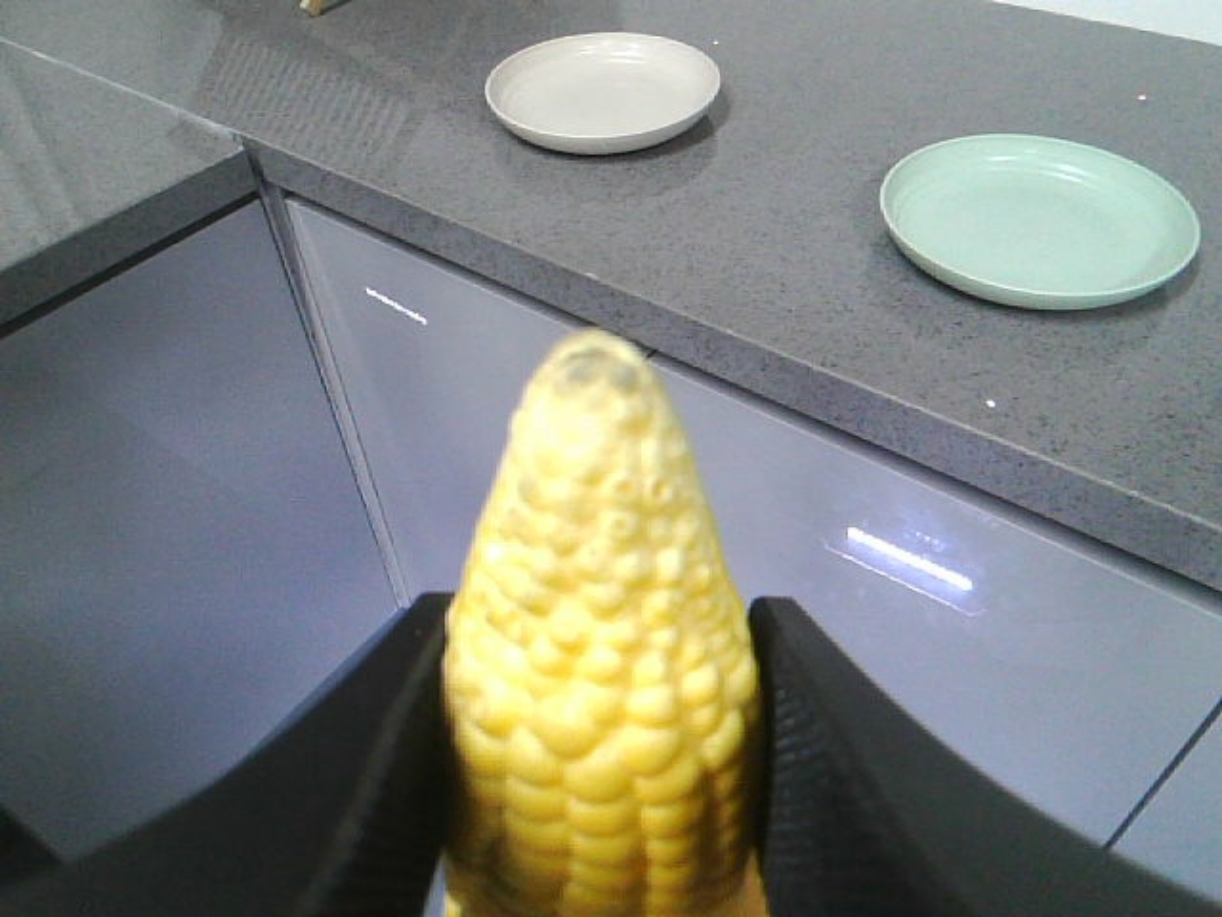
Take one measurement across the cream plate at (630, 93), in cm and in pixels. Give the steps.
Actual span ≈ 19.5 cm
Edge pixels: (485, 93), (716, 93)
Span in pixels = 716 − 485 = 231 px
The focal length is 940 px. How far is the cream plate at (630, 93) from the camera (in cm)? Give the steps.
Depth = focal length × actual span / span in pixels = 940 × 19.5 / 231 = 79.4 cm
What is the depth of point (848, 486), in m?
0.617
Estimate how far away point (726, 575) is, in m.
0.103
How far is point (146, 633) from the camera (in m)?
0.961
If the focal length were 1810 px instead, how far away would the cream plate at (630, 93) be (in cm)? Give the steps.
Depth = focal length × actual span / span in pixels = 1810 × 19.5 / 231 = 152.8 cm
